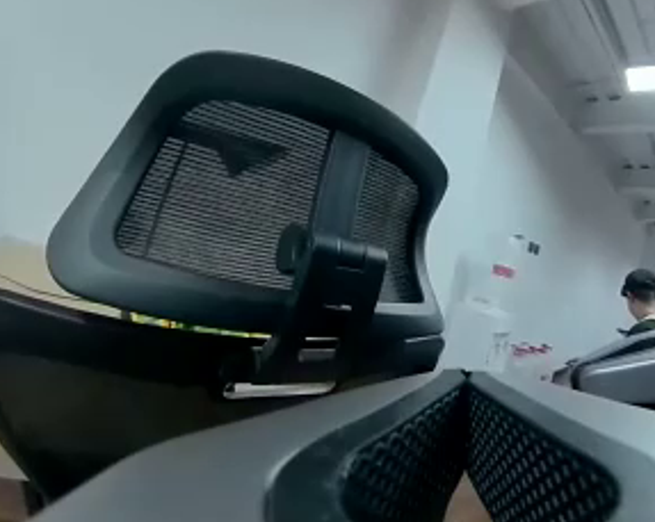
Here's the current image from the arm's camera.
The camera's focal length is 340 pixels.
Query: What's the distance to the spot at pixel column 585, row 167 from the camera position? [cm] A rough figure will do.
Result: Approximately 273 centimetres.
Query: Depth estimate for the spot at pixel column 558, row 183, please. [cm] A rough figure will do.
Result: Approximately 248 centimetres.
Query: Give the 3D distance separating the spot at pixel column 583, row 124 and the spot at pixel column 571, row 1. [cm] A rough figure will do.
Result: Approximately 138 centimetres.
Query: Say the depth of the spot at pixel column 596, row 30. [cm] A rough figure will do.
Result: Approximately 155 centimetres.
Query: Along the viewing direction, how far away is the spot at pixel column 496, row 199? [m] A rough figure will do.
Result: Approximately 2.11 metres.
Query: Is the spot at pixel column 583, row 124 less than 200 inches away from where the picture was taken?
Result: Yes.
